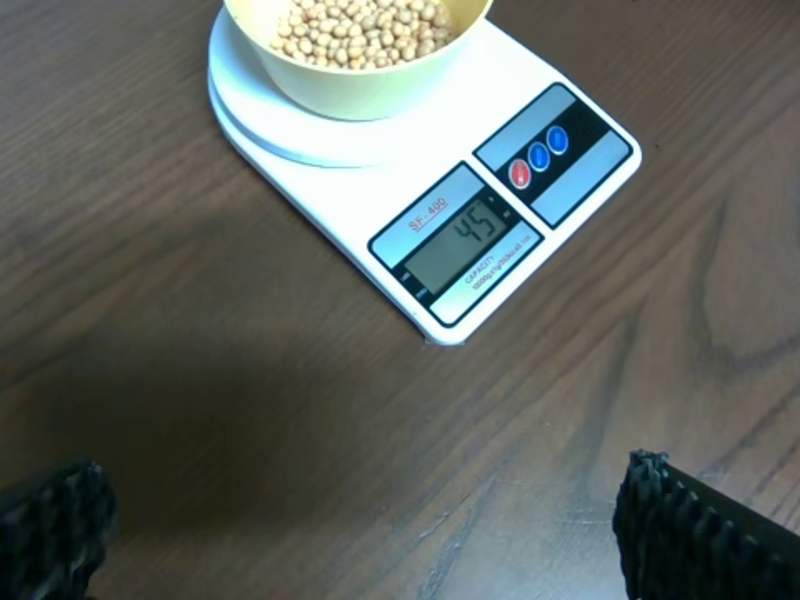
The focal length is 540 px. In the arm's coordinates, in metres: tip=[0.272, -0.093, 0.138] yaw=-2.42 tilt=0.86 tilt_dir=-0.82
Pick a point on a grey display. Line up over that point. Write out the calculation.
Grey display: pixel (462, 239)
Spot straight below the gripper: (375, 514)
Error right in the picture ≈ 0.041 m
Error up in the picture ≈ 0.119 m
Picture right, in the arm's axes = (cos(yaw), sin(yaw)) = (cos(-2.42), sin(-2.42)) = (-0.751, -0.661)
Picture up, in the arm's axes = (-sin(yaw), cos(yaw)) = (0.661, -0.751)
Move = error right × picture right + error up × picture up = 0.041 × (-0.751, -0.661) + 0.119 × (0.661, -0.751) = (0.048, -0.116) m
Target = tip + move = (0.272, -0.093) + (0.048, -0.116) = (0.320, -0.209) m
Length of the move = √(0.048² + (-0.116)²) = 0.126 m
Lined up before moving (within 0.02 m)? 0.126 ≥ 0.02, so no
